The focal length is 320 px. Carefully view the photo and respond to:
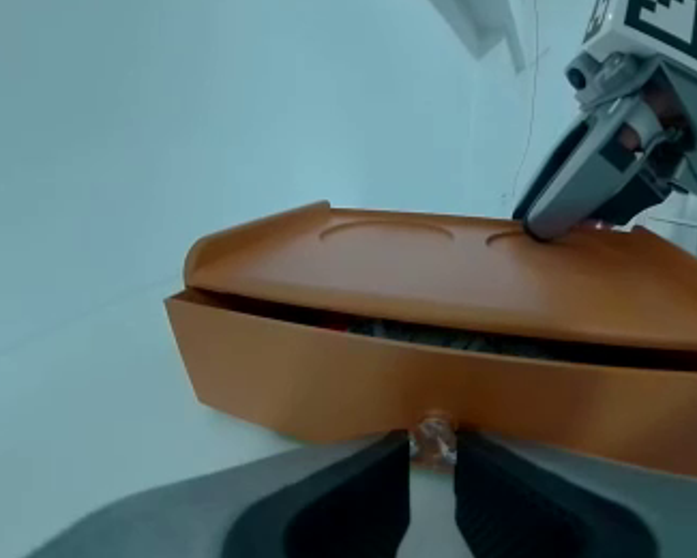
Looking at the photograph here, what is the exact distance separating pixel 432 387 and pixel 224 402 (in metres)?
0.100

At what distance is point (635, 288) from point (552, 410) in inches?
2.63

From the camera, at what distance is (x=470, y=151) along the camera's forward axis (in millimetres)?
1358

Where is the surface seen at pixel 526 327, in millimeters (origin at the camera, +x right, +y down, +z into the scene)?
(58, 16, 94)

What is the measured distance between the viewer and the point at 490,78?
1.259 meters

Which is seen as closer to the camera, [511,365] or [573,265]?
[511,365]

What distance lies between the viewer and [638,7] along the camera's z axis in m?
0.098

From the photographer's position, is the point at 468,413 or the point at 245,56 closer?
the point at 468,413

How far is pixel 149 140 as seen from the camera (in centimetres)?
30.4

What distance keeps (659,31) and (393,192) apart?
0.671 metres

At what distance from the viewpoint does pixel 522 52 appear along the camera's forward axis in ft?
4.298

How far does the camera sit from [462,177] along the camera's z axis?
1.286 m

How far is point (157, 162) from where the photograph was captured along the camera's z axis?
0.318 m

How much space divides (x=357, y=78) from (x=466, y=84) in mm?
848

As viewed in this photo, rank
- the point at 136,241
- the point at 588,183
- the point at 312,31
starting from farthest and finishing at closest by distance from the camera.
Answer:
the point at 312,31
the point at 136,241
the point at 588,183

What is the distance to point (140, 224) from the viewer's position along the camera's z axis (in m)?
0.318

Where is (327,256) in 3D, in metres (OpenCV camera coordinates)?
(-0.010, -0.010, 0.147)

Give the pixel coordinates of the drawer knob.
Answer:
(429, 434)
